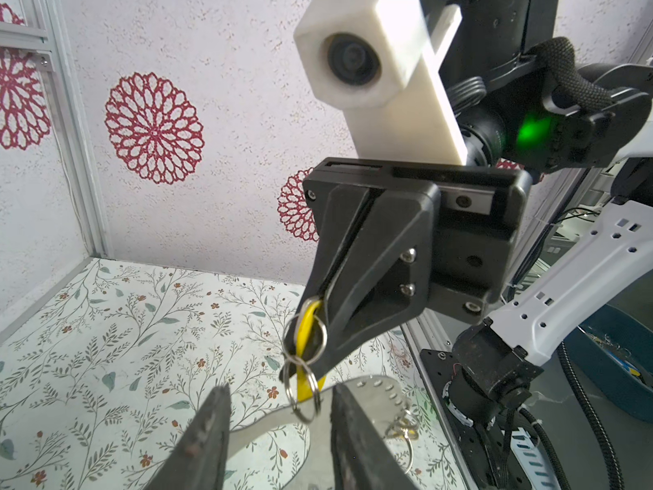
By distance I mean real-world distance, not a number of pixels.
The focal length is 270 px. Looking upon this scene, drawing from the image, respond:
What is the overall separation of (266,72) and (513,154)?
453mm

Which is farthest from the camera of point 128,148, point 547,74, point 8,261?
point 128,148

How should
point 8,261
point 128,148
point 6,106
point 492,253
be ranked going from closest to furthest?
point 492,253 < point 6,106 < point 8,261 < point 128,148

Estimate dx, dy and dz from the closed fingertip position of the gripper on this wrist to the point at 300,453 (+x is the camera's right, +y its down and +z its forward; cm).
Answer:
(-2.0, 20.9, 27.3)

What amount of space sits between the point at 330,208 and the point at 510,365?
14.68 inches

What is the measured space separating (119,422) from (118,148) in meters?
0.501

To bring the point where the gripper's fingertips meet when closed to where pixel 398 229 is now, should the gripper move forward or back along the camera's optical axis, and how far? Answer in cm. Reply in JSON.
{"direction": "forward", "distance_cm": 2.6}

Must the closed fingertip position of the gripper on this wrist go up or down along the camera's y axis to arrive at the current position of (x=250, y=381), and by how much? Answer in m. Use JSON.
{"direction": "down", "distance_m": 0.155}

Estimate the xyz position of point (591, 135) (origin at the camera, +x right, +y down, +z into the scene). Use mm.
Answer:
(148, -59, 186)

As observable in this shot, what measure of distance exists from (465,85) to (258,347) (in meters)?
0.453

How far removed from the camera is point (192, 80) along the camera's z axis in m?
0.494

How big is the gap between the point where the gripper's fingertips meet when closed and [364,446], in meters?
0.037

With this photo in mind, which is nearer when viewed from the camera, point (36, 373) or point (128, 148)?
point (36, 373)

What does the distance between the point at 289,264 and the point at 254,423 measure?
0.388 meters

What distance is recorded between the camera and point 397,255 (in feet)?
0.401

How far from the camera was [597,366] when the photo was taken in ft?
1.903

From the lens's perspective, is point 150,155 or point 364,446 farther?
point 150,155

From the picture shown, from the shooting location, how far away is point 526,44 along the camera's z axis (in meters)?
0.164

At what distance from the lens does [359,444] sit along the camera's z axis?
0.222 feet

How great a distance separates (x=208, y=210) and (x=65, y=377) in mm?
392

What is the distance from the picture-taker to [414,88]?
10.6cm

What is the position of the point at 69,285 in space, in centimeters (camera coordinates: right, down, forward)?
(-53.0, 7.9, 48.5)

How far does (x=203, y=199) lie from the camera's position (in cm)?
60.6

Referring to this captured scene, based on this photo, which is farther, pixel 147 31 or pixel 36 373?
pixel 147 31

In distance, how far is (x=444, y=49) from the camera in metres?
0.107

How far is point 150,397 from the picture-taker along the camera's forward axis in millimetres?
365

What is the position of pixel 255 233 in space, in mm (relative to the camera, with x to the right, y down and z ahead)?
(-180, -27, 659)
